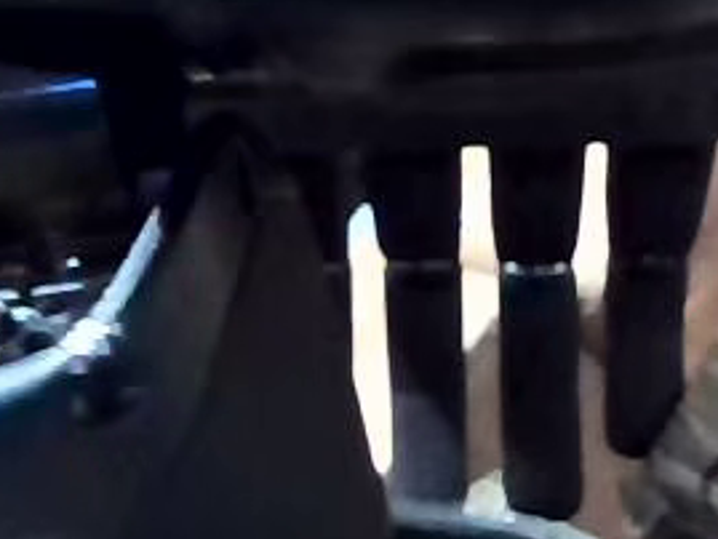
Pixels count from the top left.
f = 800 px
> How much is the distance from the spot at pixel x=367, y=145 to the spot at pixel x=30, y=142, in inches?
1.3 in.
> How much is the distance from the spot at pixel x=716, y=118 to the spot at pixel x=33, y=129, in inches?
2.4 in.
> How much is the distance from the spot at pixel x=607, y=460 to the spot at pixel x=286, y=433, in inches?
3.2 in.
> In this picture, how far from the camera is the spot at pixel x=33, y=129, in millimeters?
63 mm.
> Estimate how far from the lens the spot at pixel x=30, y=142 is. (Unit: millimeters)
63 mm.
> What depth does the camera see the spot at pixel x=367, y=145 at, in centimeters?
8.2 cm.
